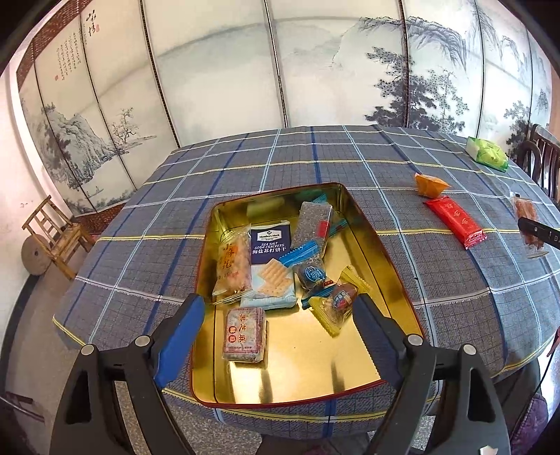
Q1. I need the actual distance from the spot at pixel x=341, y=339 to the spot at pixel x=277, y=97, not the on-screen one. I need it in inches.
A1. 31.7

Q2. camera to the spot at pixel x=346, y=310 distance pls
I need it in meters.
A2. 0.179

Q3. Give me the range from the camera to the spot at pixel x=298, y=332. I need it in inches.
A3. 7.5

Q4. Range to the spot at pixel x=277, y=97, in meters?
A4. 0.686

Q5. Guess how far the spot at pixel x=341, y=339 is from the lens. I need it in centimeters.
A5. 17.7

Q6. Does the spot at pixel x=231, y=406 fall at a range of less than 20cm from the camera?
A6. Yes

